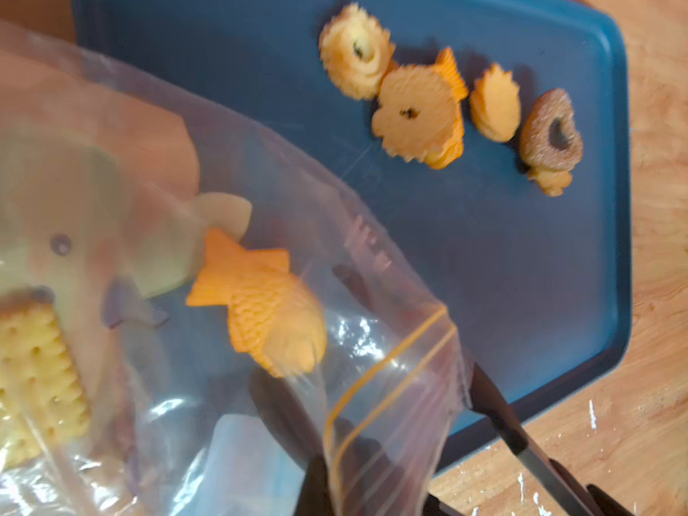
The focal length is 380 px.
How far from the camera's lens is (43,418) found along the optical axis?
0.129m

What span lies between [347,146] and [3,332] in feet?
0.496

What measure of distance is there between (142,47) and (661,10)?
0.478 metres

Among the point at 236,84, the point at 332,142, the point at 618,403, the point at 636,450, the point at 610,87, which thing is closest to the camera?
the point at 236,84

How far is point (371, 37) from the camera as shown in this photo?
191 millimetres

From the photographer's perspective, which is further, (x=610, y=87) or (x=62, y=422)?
(x=610, y=87)

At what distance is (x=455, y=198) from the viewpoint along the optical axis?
234 mm

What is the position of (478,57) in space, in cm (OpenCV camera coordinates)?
(8.5, -11.8, 24.2)

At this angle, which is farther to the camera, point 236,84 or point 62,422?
point 236,84

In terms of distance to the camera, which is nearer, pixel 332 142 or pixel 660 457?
pixel 332 142

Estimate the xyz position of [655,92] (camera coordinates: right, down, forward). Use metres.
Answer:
(0.307, -0.153, 0.379)

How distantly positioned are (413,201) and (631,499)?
0.394 meters

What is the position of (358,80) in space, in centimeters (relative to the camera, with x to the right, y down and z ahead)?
(0.7, -8.1, 18.8)

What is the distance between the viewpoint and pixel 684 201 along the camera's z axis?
1.382 ft

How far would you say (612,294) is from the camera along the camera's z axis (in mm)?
340

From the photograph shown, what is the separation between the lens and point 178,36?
152mm

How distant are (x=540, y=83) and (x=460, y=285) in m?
0.155

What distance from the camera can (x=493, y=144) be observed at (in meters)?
0.251

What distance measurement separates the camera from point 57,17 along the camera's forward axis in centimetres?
13.5

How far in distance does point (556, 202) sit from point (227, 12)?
0.829 ft

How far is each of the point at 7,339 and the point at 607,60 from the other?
0.423 metres

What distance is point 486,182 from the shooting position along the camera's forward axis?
0.815ft

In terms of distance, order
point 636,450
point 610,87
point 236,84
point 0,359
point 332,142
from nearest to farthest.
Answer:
point 0,359
point 236,84
point 332,142
point 610,87
point 636,450
